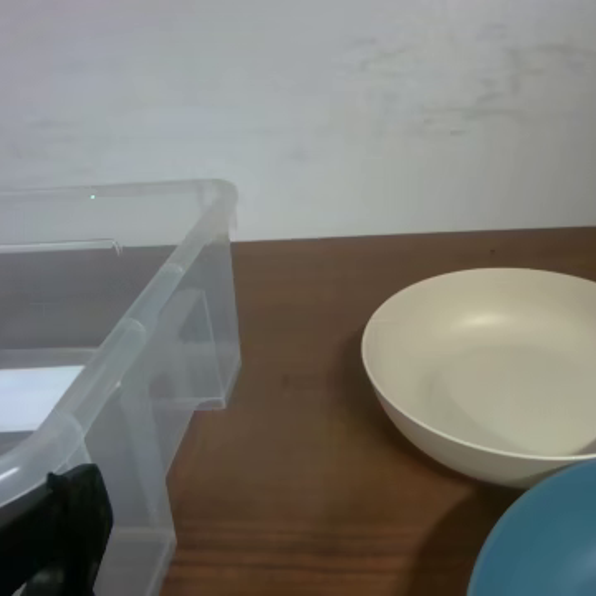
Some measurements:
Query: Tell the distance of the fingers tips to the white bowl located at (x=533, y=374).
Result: It measures 12.4 inches.
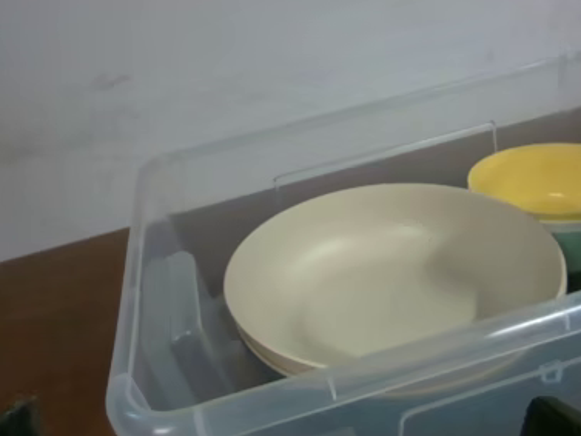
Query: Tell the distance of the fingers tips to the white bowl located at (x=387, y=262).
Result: It measures 11.8 inches.
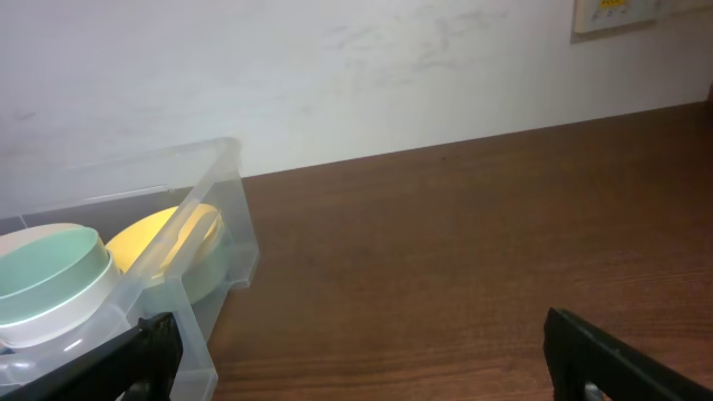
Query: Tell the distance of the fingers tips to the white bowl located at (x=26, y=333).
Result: It measures 10.1 inches.
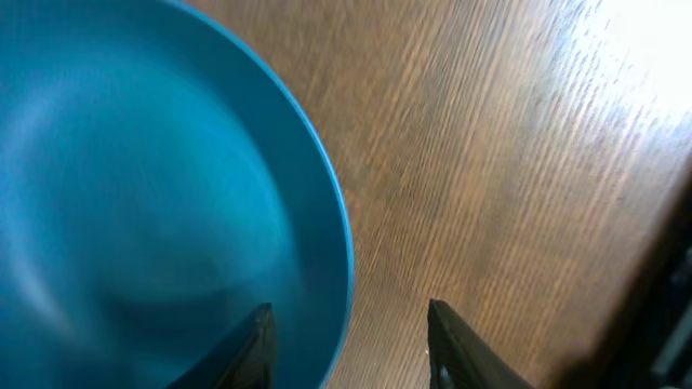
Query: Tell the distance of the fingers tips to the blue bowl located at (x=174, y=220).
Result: It measures 4.5 inches.
